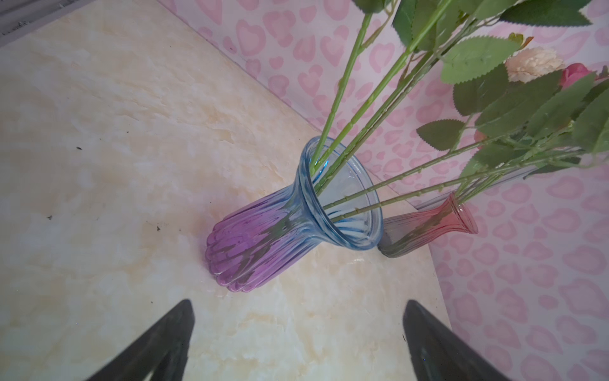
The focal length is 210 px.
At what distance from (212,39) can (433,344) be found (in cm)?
64.9

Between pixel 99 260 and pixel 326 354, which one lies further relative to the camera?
pixel 326 354

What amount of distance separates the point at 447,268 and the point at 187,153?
0.944 meters

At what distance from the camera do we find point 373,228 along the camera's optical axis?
0.622 ft

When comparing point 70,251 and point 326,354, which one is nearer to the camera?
point 70,251

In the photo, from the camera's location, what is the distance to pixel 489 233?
2.469ft

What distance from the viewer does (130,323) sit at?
0.225 meters

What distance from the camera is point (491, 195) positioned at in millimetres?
792

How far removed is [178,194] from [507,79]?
1.318ft

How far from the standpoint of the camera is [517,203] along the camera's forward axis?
72.6 centimetres

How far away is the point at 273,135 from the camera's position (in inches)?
19.95

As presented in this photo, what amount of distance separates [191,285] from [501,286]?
0.903m

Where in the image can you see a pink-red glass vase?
(428, 224)

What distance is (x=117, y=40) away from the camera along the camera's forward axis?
0.351 metres

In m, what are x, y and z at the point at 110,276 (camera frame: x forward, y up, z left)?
(0.230, -0.087, 0.201)

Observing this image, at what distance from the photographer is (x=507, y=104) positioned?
0.182 m

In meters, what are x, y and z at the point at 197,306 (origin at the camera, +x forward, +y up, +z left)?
(0.270, -0.137, 0.125)

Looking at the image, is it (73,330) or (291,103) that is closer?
(73,330)
